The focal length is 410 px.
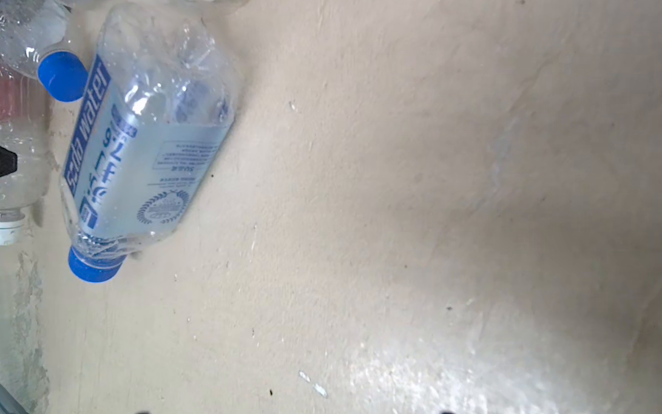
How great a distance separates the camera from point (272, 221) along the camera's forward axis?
0.637ft

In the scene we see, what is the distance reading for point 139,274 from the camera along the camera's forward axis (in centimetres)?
26.9

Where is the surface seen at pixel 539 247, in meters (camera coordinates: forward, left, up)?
(0.130, -0.062, -0.012)

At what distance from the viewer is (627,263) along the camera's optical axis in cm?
11.8

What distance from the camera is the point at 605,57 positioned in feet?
0.39

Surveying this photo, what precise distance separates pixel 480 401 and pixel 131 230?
17.7 centimetres

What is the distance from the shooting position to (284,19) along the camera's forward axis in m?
0.18

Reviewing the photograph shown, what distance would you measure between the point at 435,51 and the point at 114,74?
0.13 m

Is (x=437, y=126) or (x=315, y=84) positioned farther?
(x=315, y=84)

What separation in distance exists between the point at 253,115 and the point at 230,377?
0.426ft

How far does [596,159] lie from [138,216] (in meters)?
0.19

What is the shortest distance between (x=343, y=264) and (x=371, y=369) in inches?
1.57

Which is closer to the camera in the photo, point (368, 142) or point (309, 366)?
point (368, 142)

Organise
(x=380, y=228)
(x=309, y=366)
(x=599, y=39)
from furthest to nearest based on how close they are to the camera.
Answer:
(x=309, y=366) → (x=380, y=228) → (x=599, y=39)

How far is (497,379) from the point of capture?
0.14m

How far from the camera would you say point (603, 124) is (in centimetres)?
11.9

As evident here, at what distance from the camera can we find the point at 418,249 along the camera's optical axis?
0.498 feet

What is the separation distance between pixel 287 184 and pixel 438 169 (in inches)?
2.76

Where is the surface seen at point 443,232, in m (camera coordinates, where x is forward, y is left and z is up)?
(0.146, -0.038, -0.008)

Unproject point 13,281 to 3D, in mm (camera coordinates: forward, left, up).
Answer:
(434, 361, -79)

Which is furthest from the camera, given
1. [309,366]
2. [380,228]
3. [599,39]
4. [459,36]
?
[309,366]

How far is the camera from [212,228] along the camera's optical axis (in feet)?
0.72

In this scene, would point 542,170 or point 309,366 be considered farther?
point 309,366
